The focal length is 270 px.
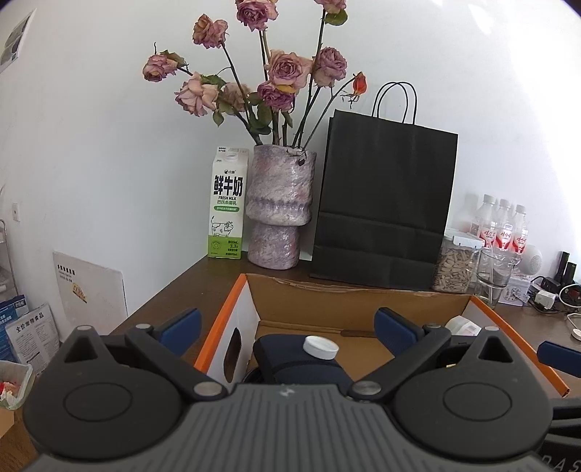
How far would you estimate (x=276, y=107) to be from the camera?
411 millimetres

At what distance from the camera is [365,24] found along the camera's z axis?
479mm

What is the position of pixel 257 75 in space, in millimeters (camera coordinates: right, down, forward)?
(-72, -397, 552)

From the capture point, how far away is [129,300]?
77.5 cm

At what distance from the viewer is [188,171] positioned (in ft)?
2.091

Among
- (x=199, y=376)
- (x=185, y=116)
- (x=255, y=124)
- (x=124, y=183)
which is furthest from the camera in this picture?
(x=124, y=183)

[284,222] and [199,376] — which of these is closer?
[199,376]

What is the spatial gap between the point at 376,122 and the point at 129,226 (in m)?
0.705

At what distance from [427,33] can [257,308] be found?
0.731 m

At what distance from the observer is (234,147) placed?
0.608 metres

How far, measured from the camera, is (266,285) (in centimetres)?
33.2

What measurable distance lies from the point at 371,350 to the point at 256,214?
32.5 cm

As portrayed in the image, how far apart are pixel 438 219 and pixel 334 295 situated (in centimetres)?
29.1

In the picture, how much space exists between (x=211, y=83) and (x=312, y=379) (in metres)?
0.453

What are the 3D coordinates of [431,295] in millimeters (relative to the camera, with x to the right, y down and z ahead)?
(195, 71, 329)

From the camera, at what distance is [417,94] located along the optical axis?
1.679ft

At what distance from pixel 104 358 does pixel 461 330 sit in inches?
12.45

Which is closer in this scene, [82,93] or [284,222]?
[284,222]

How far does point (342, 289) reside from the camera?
33.0 centimetres

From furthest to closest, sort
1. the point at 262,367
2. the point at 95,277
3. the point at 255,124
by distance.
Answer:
1. the point at 95,277
2. the point at 255,124
3. the point at 262,367

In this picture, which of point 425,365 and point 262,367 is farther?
point 262,367

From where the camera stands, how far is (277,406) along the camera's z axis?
0.053 metres

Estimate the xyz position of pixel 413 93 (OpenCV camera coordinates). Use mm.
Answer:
(290, -347, 513)
